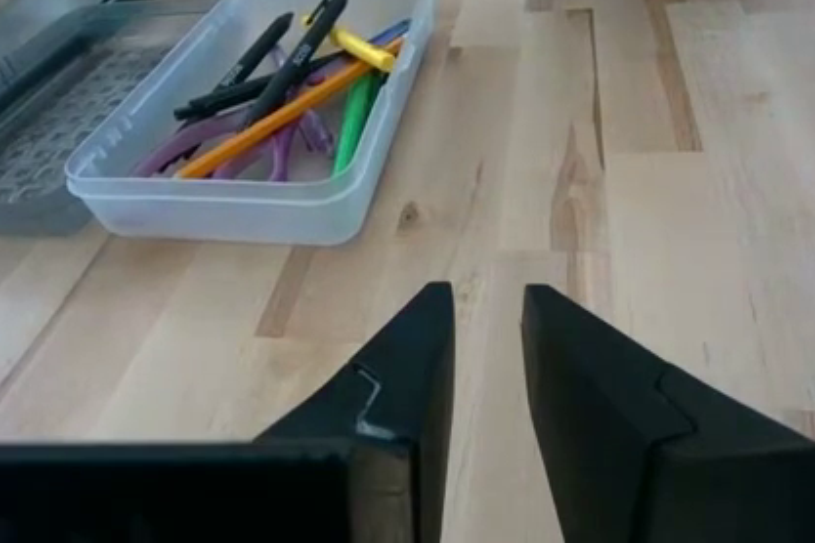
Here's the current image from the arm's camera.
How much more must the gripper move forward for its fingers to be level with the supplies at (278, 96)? roughly 22 cm
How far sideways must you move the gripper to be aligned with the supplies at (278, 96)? 9 cm left
